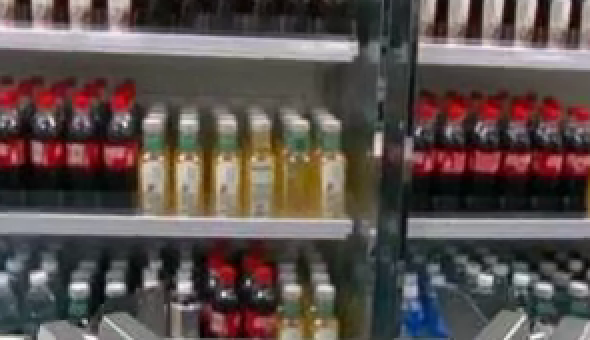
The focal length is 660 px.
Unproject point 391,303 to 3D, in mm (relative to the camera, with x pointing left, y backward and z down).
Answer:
(-186, -1315, 259)

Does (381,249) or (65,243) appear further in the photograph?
(65,243)

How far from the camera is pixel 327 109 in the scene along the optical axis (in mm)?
1551

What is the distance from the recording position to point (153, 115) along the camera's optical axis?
1.324 m

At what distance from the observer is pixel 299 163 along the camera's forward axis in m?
1.362

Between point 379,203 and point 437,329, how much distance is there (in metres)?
0.343

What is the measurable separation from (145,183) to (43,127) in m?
0.226

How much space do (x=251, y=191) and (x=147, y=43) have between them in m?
0.359

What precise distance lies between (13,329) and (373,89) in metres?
0.853

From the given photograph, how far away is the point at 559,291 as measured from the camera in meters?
1.522

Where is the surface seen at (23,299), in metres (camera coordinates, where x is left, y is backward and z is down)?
(0.546, -1.304, 0.257)

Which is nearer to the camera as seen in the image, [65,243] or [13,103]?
[13,103]

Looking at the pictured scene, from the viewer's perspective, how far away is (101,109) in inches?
50.96

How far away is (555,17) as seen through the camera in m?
1.405

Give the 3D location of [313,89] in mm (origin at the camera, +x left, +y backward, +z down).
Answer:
(-42, -1601, -200)

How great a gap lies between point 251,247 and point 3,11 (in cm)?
72.6

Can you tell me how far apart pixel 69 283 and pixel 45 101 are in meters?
0.393

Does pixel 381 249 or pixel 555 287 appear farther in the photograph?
pixel 555 287

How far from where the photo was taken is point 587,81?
1.764 m

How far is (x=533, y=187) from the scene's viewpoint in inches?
57.02

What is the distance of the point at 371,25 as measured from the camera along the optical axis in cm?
126.8
